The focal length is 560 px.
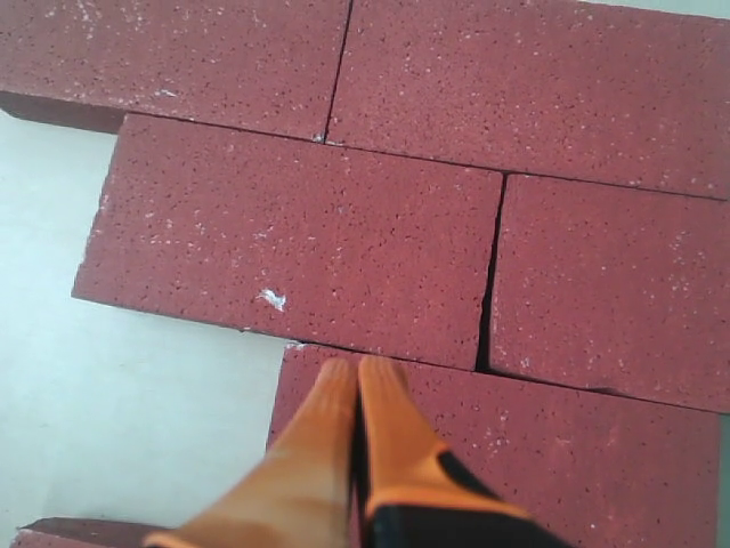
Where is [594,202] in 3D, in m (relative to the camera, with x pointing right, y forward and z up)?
(0.133, 0.326, 0.028)

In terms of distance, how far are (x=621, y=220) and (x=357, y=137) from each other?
0.160 meters

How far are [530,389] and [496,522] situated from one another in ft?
0.848

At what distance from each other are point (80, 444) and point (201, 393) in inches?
3.19

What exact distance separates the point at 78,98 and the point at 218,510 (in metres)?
0.358

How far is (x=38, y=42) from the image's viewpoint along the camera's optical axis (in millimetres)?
367

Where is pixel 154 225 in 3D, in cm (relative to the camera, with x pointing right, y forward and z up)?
(-12.6, 34.0, 1.5)

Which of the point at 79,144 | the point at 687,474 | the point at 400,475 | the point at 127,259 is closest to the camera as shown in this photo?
the point at 400,475

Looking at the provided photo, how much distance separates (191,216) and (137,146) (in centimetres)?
5.7

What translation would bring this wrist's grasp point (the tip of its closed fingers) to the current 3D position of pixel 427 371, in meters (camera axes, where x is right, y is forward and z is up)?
(0.036, 0.192, -0.035)

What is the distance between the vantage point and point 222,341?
1.207 feet

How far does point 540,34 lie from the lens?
34.9 centimetres

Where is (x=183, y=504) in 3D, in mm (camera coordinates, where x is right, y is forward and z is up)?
(-110, 347, -155)

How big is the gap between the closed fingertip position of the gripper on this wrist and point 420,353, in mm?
199

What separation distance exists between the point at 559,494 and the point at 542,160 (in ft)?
0.604

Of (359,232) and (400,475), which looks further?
(359,232)

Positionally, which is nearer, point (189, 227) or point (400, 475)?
point (400, 475)

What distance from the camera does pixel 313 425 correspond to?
0.087m

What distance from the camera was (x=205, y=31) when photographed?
363mm

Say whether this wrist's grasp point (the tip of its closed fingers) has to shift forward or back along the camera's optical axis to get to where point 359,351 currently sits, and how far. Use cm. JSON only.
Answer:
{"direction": "forward", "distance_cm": 19.9}

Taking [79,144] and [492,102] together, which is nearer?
[492,102]

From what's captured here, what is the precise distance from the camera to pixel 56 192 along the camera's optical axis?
1.291 ft

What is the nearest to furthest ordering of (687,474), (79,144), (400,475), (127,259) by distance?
(400,475) < (687,474) < (127,259) < (79,144)

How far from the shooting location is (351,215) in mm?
334

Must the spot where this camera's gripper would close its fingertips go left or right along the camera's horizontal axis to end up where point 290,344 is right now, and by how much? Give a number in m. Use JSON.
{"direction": "left", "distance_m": 0.041}

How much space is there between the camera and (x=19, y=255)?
15.17 inches

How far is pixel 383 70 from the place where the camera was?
35.1 centimetres
